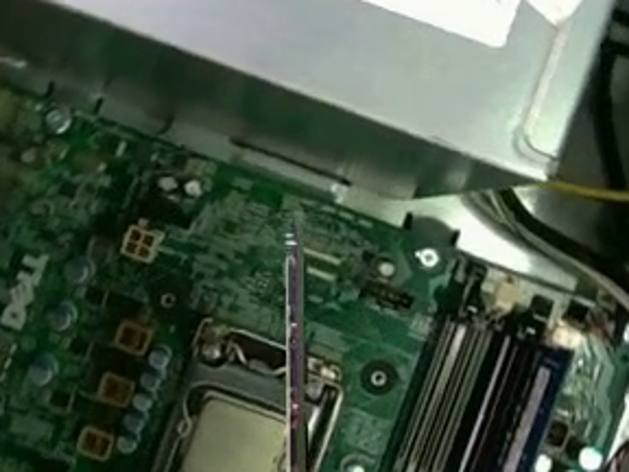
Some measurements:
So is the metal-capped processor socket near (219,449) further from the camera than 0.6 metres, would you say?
No.
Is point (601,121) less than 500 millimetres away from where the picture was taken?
Yes.
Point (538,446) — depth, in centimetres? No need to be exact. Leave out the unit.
28
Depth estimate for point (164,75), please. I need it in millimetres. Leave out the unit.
189
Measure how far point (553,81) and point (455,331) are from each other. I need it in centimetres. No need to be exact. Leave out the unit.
15
